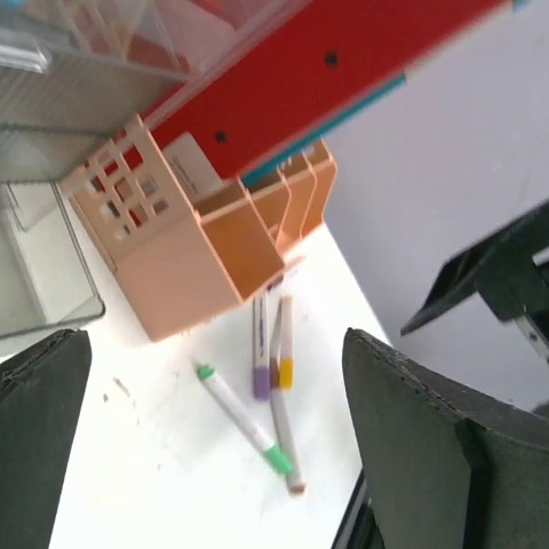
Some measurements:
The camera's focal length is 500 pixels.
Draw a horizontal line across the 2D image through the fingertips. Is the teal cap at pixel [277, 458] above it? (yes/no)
no
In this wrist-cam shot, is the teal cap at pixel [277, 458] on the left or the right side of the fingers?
right
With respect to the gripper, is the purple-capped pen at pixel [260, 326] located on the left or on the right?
right
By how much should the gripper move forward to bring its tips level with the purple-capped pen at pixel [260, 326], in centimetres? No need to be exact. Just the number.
20
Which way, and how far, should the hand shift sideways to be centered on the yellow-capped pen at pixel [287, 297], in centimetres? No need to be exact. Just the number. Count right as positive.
8
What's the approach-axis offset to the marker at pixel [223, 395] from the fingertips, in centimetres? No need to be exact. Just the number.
11
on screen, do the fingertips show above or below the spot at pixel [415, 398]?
above
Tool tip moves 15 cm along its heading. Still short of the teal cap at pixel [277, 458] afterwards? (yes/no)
no
